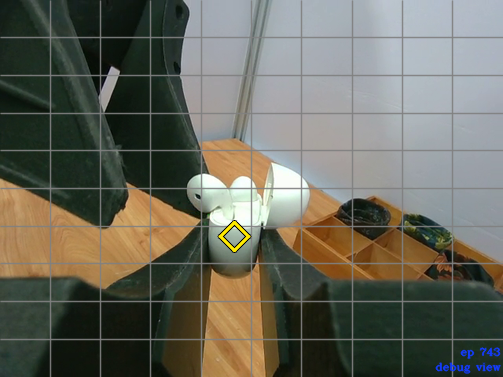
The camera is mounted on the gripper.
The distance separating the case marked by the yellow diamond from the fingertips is 4 cm.
